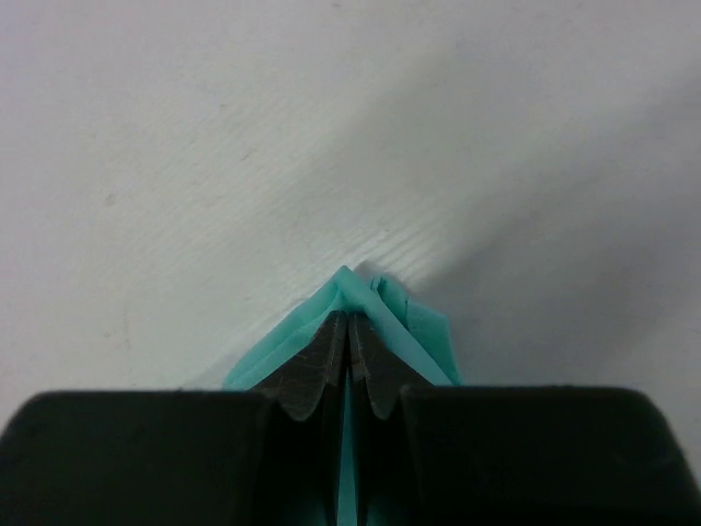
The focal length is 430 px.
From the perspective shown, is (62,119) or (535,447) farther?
(62,119)

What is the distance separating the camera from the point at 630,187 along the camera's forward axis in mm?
144

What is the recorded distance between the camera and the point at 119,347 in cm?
19.4

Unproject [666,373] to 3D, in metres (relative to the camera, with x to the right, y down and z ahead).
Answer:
(0.106, 0.037, 0.142)

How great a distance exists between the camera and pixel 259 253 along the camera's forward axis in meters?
0.177

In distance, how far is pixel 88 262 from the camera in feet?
0.649

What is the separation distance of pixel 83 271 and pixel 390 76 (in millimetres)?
162

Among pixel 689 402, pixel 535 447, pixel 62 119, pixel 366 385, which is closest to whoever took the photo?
pixel 535 447

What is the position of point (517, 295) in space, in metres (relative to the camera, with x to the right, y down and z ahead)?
(0.060, 0.012, 0.153)

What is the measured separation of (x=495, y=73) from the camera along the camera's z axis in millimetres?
154

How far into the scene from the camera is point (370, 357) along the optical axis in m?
0.098

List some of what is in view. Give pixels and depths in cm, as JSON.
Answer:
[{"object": "sea-green cloth", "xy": [386, 310], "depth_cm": 15.1}]

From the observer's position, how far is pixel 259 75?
0.176 metres

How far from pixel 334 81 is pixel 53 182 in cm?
14.3

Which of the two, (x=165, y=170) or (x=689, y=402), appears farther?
(x=165, y=170)

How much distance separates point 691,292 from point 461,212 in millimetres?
79

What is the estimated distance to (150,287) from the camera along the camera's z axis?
0.623ft

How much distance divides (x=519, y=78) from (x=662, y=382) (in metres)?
0.115
